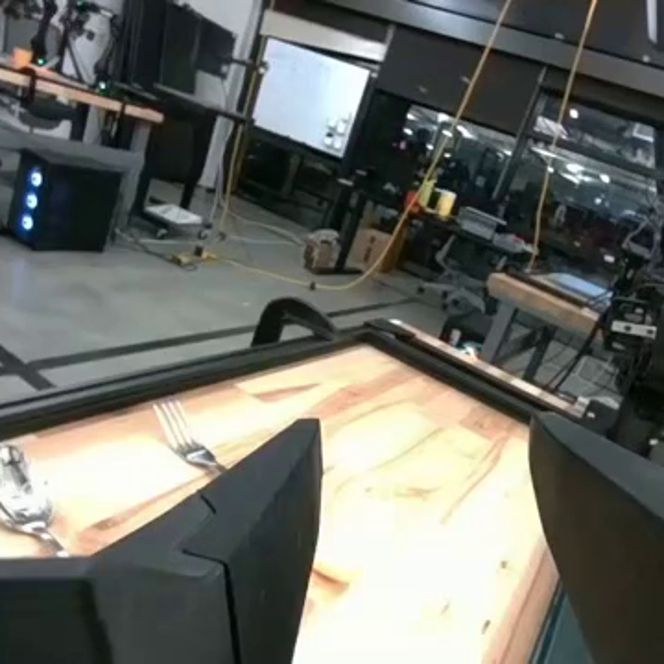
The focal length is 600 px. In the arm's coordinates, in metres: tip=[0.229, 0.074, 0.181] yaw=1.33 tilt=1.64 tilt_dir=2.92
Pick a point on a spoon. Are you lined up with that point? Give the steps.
Spoon: at (17, 498)
Going straight down, the gripper lands: below the picture
Error right in the picture ≈ -0.150 m
Error up in the picture ≈ 0.197 m
Picture right, in the arm's axes = (cos(yaw), sin(yaw)) = (cos(1.33), sin(1.33)) = (0.238, 0.971)
Picture up, in the arm's axes = (-sin(yaw), cos(yaw)) = (-0.971, 0.238)
Move = error right × picture right + error up × picture up = -0.150 × (0.238, 0.971) + 0.197 × (-0.971, 0.238) = (-0.227, -0.099) m
Target = tip + move = (0.229, 0.074) + (-0.227, -0.099) = (0.002, -0.025) m
Length of the move = √((-0.227)² + (-0.099)²) = 0.248 m
Lined up (within 0.02 m)? 0.248 ≥ 0.02, so no
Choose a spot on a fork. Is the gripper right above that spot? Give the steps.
Fork: at (189, 449)
Going straight down, the gripper lands: below the picture
Error right in the picture ≈ -0.082 m
Error up in the picture ≈ 0.310 m
Picture right, in the arm's axes = (cos(yaw), sin(yaw)) = (cos(1.33), sin(1.33)) = (0.238, 0.971)
Picture up, in the arm's axes = (-sin(yaw), cos(yaw)) = (-0.971, 0.238)
Move = error right × picture right + error up × picture up = -0.082 × (0.238, 0.971) + 0.310 × (-0.971, 0.238) = (-0.321, -0.006) m
Target = tip + move = (0.229, 0.074) + (-0.321, -0.006) = (-0.092, 0.068) m
Length of the move = √((-0.321)² + (-0.006)²) = 0.321 m
Lined up (within 0.02 m)? 0.321 ≥ 0.02, so no
